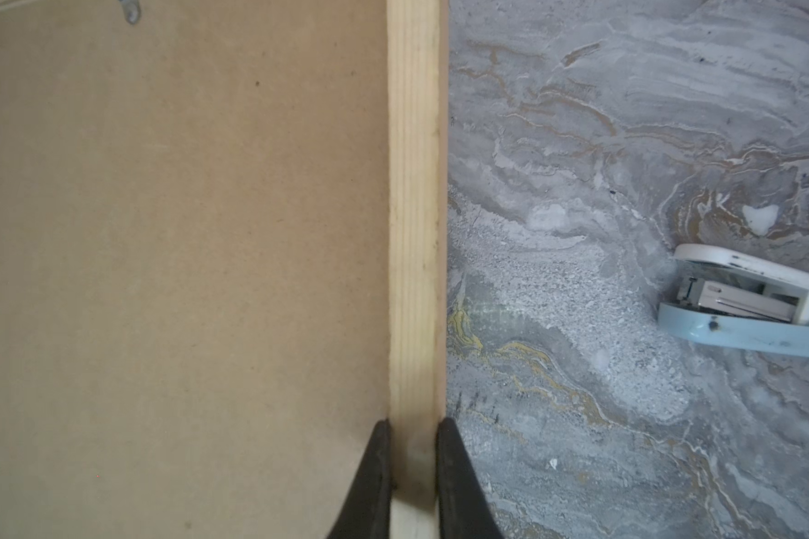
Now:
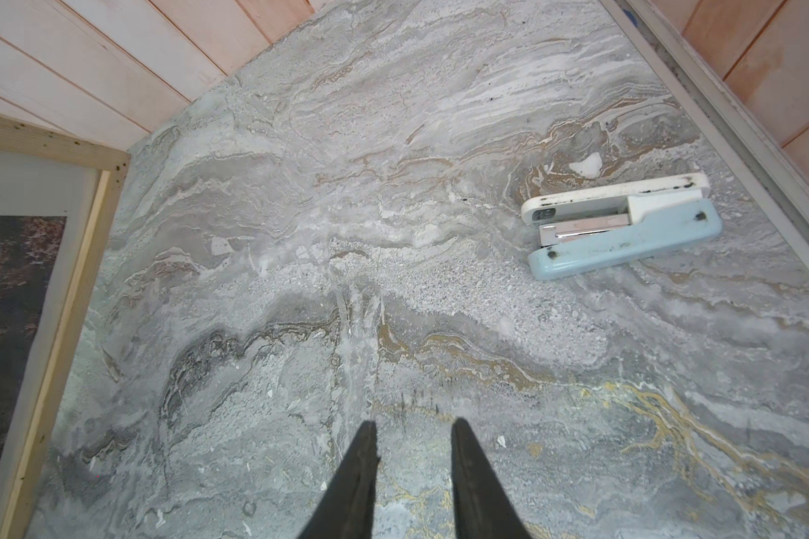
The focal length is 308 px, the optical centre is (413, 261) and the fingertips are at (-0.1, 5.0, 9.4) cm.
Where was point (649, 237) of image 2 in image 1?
out of view
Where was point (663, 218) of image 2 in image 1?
out of view
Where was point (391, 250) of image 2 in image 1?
[495, 217]
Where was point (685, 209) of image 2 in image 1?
out of view
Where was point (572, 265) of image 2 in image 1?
[724, 342]
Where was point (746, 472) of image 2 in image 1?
[735, 527]
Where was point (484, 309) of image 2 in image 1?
[585, 334]
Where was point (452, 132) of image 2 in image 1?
[633, 82]
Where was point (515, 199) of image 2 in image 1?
[670, 220]
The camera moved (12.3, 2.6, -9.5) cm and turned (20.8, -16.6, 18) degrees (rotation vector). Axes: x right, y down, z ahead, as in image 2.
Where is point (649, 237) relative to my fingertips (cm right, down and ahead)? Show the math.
Match in image 1: out of view, so can't triangulate
Estimated depth ≈ 18.0 cm
Right of the camera ≈ 14.0 cm
Down from the camera ≈ -1.4 cm
From the fingertips = (right, down, depth) - fingertips = (14.0, -1.4, 18.0) - (-0.1, 5.0, 9.4) = (14.1, -6.4, 8.6) cm
Between the fingers? no
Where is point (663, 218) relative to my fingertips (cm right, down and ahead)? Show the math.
Match in image 1: out of view, so can't triangulate
Estimated depth ≈ 18.0 cm
Right of the camera ≈ 14.8 cm
Down from the camera ≈ -2.4 cm
From the fingertips = (right, down, depth) - fingertips = (14.8, -2.4, 18.0) - (-0.1, 5.0, 9.4) = (14.9, -7.4, 8.6) cm
Between the fingers? no
